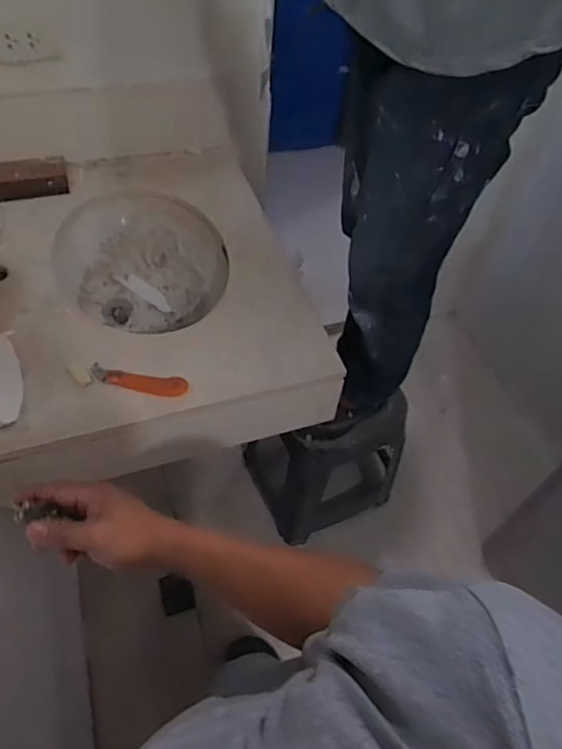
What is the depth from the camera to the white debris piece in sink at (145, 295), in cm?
113.0
